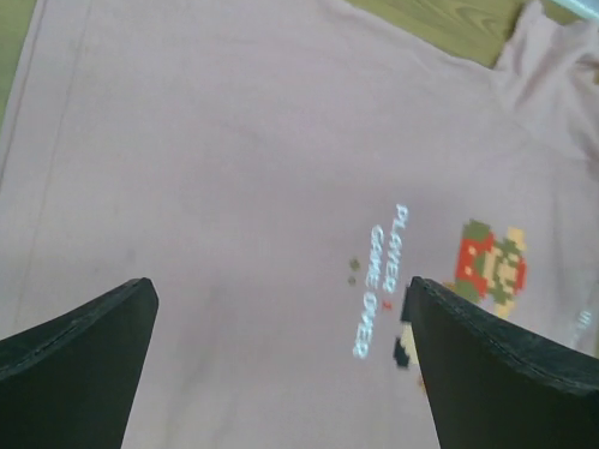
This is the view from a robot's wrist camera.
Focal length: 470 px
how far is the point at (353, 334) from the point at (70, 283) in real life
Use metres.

0.230

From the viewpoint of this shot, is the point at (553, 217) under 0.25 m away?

no

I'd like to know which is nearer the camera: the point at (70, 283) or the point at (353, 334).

point at (70, 283)

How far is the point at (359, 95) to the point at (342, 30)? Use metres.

0.057

